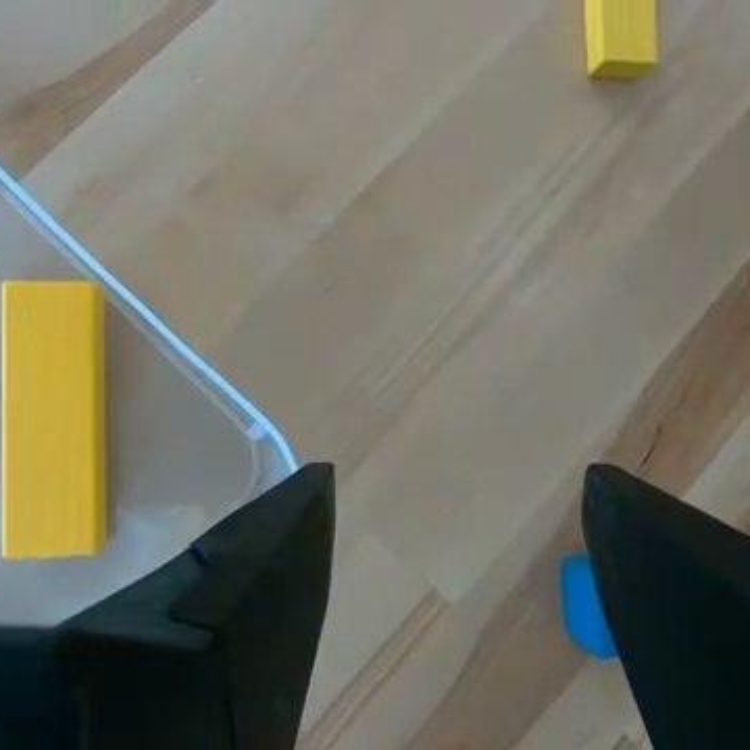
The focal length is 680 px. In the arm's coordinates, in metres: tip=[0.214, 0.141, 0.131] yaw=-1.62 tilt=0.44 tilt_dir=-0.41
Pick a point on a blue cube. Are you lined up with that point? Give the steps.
Blue cube: at (582, 607)
Going straight down, the gripper lands at: (372, 456)
Error right in the image ≈ 0.080 m
Error up in the image ≈ -0.059 m
Image right, in the arm's axes = (cos(yaw), sin(yaw)) = (cos(-1.62), sin(-1.62)) = (-0.049, -0.999)
Image up, in the arm's axes = (-sin(yaw), cos(yaw)) = (0.999, -0.049)
Move = error right · image right + error up · image up = 0.080 · (-0.049, -0.999) + (-0.059) · (0.999, -0.049) = (-0.063, -0.077) m
New position = tip + move = (0.214, 0.141) + (-0.063, -0.077) = (0.151, 0.064) m
Distance to move = √((-0.063)² + (-0.077)²) = 0.099 m
Lined up (within 0.02 m)? 0.099 ≥ 0.02, so no
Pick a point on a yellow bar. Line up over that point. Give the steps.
Yellow bar: at (53, 419)
Going straight down, the gripper lands at: (372, 456)
Error right in the image ≈ -0.108 m
Error up in the image ≈ 0.014 m
Image right, in the arm's axes = (cos(yaw), sin(yaw)) = (cos(-1.62), sin(-1.62)) = (-0.049, -0.999)
Image up, in the arm's axes = (-sin(yaw), cos(yaw)) = (0.999, -0.049)
Move = error right · image right + error up · image up = -0.108 · (-0.049, -0.999) + 0.014 · (0.999, -0.049) = (0.019, 0.107) m
New position = tip + move = (0.214, 0.141) + (0.019, 0.107) = (0.233, 0.248) m
Distance to move = √(0.019² + 0.107²) = 0.109 m
Lined up before the move (within 0.02 m)? 0.109 ≥ 0.02, so no
